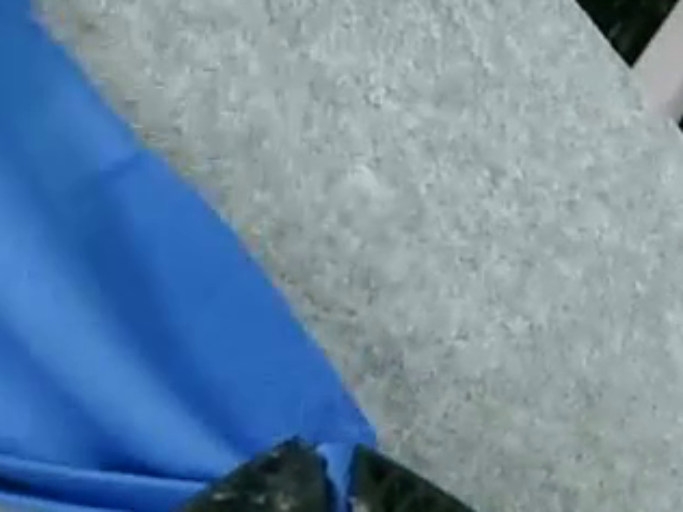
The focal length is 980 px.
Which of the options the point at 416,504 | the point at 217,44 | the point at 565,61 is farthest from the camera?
the point at 565,61

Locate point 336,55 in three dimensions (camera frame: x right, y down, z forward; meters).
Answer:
(-0.001, -0.063, 0.316)

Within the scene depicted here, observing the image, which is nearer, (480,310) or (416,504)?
(416,504)

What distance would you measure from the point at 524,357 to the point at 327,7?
0.131m

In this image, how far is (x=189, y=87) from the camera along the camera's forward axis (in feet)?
0.965

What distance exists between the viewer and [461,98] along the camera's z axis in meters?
0.334

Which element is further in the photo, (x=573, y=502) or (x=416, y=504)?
(x=573, y=502)

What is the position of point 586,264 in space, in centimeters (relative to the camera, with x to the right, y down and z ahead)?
(8.7, 0.3, 34.6)

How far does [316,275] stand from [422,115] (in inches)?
2.63

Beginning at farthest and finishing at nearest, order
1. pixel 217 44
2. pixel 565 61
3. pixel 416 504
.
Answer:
pixel 565 61 → pixel 217 44 → pixel 416 504

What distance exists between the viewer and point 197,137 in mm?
293

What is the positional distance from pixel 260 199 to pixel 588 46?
14.2 centimetres

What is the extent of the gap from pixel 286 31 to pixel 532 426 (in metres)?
0.152

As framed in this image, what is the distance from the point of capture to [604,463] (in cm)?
33.8

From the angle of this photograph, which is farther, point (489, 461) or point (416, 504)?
point (489, 461)

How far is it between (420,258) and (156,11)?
0.108 metres

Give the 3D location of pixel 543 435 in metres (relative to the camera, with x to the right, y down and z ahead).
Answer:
(0.069, 0.061, 0.329)

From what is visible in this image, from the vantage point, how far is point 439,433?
31.2 cm

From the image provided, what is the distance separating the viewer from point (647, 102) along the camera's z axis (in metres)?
0.368

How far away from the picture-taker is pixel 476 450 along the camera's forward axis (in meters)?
0.317

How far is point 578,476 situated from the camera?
1.091 feet

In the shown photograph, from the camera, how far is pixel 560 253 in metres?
0.342

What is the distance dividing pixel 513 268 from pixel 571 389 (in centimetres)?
4.8
